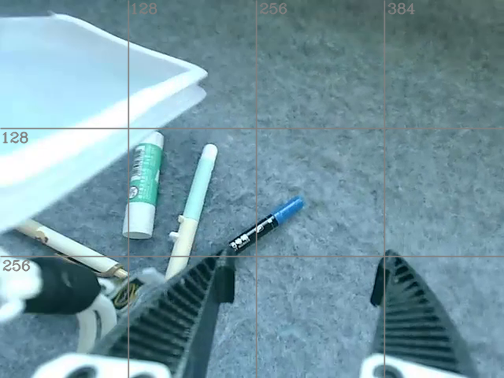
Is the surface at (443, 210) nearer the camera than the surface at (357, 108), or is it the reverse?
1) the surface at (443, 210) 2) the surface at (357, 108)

1)

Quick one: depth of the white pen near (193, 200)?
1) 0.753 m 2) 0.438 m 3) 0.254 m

3)

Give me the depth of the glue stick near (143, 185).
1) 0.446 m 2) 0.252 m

2)

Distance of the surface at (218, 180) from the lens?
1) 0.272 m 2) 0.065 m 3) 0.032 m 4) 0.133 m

1)

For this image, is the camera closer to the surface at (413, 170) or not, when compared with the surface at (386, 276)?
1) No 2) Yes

1)

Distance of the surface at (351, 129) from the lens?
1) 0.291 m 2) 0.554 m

1)

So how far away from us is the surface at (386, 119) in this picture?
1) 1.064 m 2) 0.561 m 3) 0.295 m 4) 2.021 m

3)

